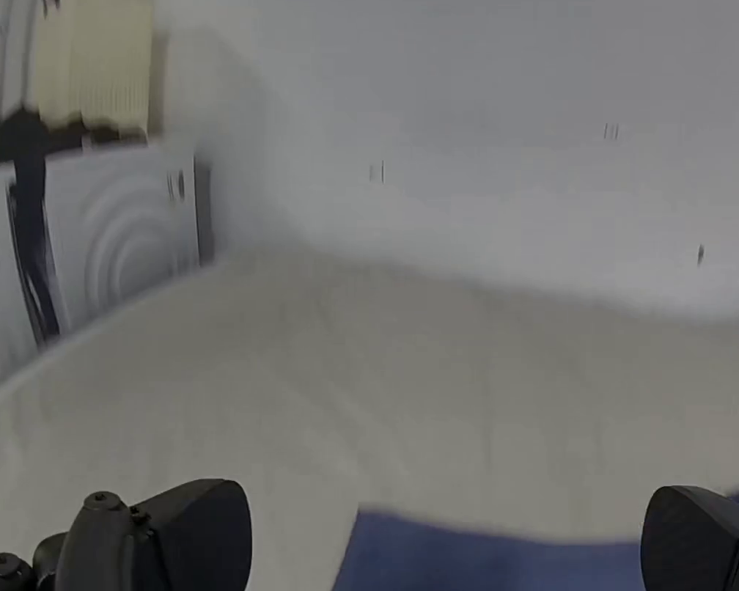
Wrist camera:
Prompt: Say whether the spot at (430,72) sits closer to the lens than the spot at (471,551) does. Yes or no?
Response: No.

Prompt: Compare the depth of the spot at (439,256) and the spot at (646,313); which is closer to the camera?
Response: The spot at (646,313).

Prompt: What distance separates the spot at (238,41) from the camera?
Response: Roughly 120.6 cm.

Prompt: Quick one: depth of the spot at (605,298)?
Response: Roughly 107.6 cm.

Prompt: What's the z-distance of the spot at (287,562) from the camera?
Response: Roughly 36.9 cm.

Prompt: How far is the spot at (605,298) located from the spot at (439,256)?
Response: Roughly 50.9 cm.

